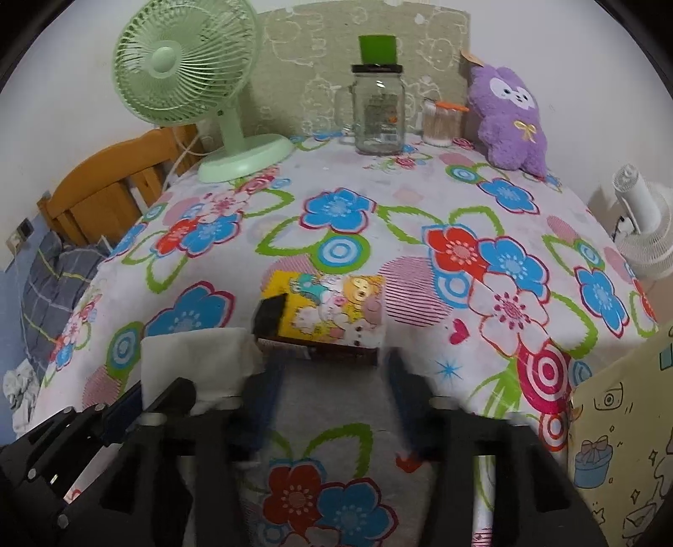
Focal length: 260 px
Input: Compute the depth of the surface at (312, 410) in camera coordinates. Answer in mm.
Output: 127mm
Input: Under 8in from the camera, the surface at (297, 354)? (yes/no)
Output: yes
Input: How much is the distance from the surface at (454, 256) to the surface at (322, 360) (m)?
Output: 0.130m
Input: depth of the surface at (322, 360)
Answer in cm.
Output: 14.6cm
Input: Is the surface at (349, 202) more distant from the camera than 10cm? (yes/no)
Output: yes
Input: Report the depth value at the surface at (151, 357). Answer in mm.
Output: 110mm
